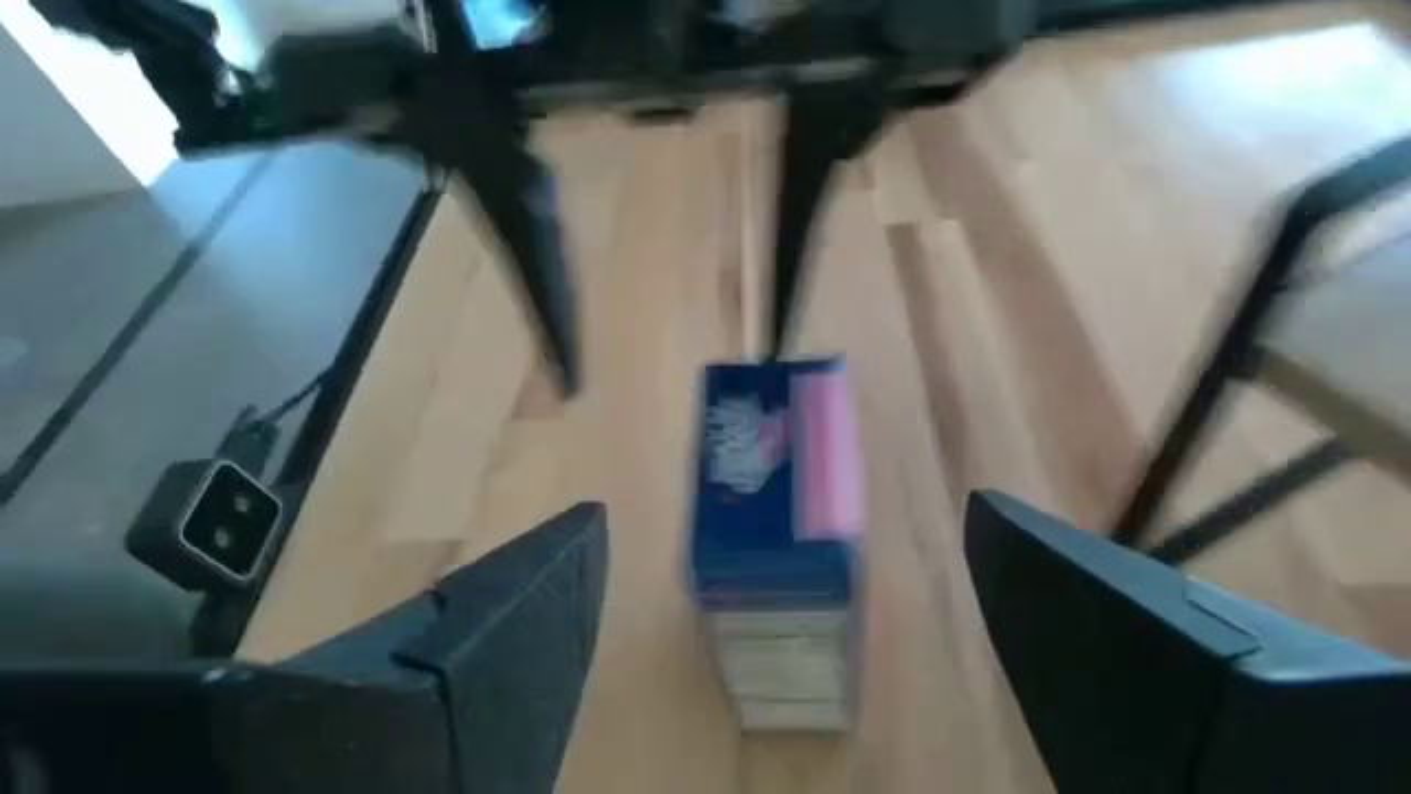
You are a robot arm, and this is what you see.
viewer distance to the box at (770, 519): 18 centimetres
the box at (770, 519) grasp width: 4 centimetres
